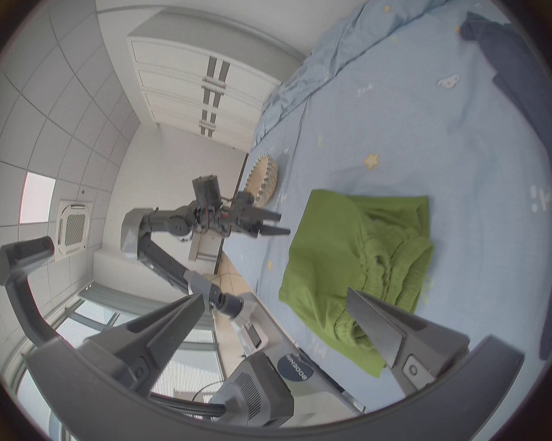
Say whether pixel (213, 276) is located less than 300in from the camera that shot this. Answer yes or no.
Yes

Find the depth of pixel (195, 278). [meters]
It's about 0.463m away.

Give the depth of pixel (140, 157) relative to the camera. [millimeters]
2647mm or so.

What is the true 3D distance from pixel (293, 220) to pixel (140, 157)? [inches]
I get 160.2in.

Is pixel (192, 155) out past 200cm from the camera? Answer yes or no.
Yes

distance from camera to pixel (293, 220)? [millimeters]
Estimated at 466mm.

